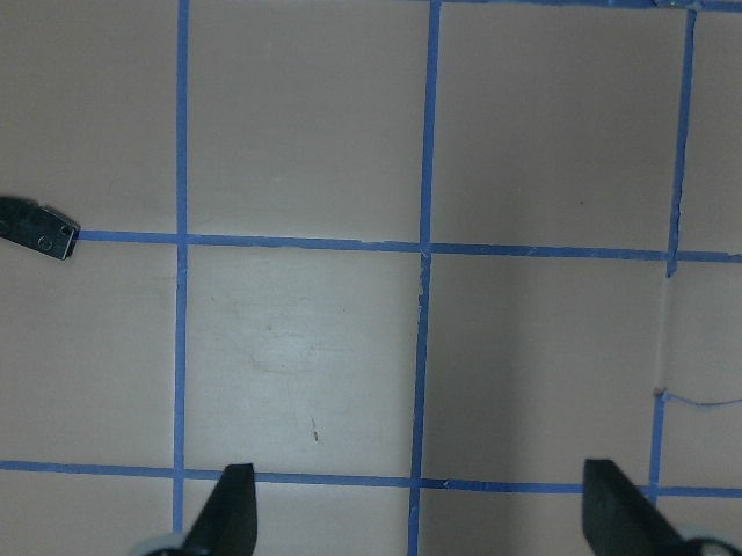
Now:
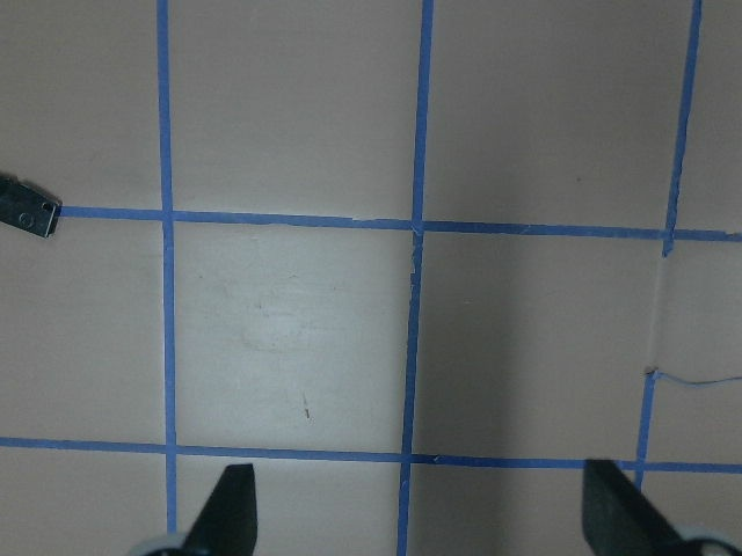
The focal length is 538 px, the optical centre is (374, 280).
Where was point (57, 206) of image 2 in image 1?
[75, 230]
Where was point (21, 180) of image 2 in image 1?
[42, 204]
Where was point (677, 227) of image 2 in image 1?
[680, 249]
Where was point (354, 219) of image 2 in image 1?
[363, 242]
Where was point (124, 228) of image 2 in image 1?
[139, 251]
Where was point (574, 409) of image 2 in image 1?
[584, 432]
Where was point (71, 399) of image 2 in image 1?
[81, 421]
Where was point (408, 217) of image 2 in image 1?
[416, 239]
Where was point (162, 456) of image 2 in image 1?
[170, 481]
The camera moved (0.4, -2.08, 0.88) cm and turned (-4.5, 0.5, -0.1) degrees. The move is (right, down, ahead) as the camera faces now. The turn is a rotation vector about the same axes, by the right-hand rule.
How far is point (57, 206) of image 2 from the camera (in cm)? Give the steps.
In image 1: (75, 230)
Lens distortion: small
With the camera's turn undone = (75, 230) rotated by (4.5, -0.5, 0.1) degrees = (66, 186)
Disparity in y = 186 − 206 = -20 px
Pixels from centre = 186 − 280 = -94 px
Depth = (focal length × move down − pixels from centre × move ahead) / disparity = (538 × (-2.08) − (-94) × 0.88) / (-20) = (-1119.04 − (-82.72)) / (-20) = -1036.32 / (-20) = 51.8 cm
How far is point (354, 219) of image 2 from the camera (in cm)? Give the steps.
In image 1: (363, 242)
Lens distortion: small
With the camera's turn undone = (363, 242) rotated by (4.5, -0.5, 0.1) degrees = (358, 199)
Disparity in y = 199 − 219 = -20 px
Pixels from centre = 199 − 280 = -81 px
Depth = (focal length × move down − pixels from centre × move ahead) / disparity = (538 × (-2.08) − (-81) × 0.88) / (-20) = (-1119.04 − (-71.28)) / (-20) = -1047.76 / (-20) = 52.4 cm
